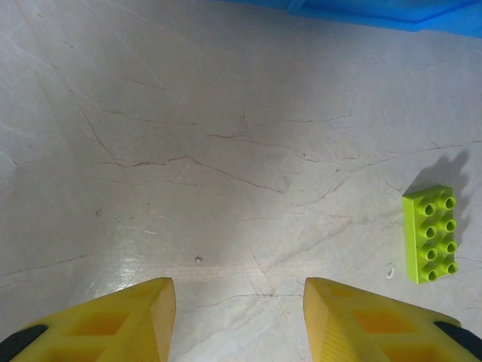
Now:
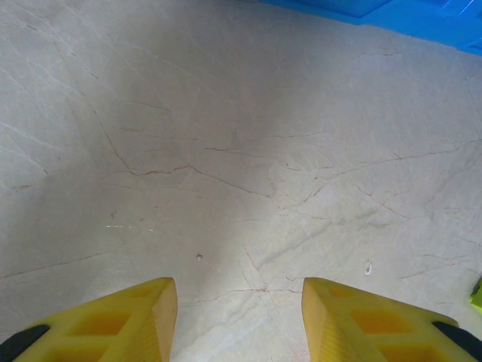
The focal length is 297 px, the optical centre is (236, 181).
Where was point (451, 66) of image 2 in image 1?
out of view
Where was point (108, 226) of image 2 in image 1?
[92, 226]
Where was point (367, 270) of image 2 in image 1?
[389, 273]
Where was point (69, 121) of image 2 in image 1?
[40, 101]
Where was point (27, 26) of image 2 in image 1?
out of view
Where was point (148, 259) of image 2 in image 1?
[140, 262]
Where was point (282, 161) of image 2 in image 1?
[299, 150]
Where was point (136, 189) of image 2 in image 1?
[125, 183]
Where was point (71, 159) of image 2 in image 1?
[45, 148]
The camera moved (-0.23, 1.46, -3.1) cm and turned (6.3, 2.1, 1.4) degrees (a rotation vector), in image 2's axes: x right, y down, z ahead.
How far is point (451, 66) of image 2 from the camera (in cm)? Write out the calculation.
Match in image 1: out of view, so can't triangulate
Depth by eye ≈ 24.1 cm
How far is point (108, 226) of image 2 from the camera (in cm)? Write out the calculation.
Match in image 1: (92, 226)
Lens distortion: small
With the camera's turn undone = (92, 226) rotated by (-6.3, -2.1, -1.4) degrees = (76, 265)
Disparity in y = 265 − 226 = 39 px
Pixels from centre = 265 − 181 = 84 px
Depth = (focal length × move down − pixels from centre × move ahead) / disparity = (297 × 1.46 − 84 × (-3.1)) / 39 = (433.62 − (-260.4)) / 39 = 694.02 / 39 = 17.8 cm
